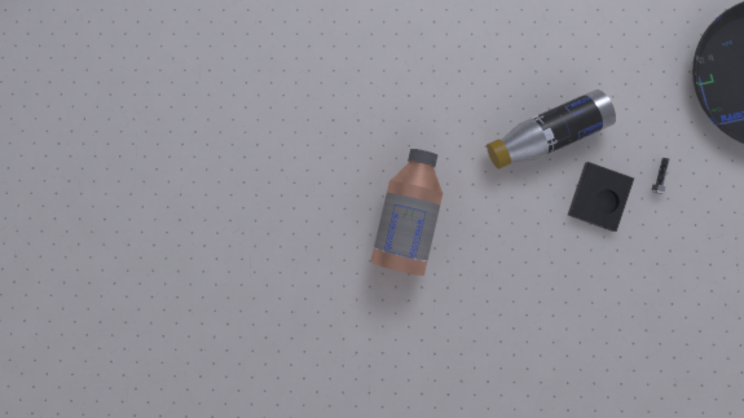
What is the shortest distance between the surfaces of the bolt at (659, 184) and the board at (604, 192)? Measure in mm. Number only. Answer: 22
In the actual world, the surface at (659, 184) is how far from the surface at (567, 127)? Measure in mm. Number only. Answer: 128
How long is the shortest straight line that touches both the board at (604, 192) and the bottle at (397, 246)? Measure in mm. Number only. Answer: 143
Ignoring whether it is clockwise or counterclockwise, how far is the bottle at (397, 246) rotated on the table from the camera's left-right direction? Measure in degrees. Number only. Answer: 77
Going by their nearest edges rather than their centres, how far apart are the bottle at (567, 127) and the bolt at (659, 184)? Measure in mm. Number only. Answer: 69
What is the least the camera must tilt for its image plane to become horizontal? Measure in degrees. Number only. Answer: 1
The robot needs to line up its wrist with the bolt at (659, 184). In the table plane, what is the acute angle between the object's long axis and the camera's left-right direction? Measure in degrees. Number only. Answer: 74
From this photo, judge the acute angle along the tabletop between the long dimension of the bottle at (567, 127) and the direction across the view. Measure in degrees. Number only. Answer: 24
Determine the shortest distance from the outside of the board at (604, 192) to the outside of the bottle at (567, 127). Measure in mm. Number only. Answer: 27
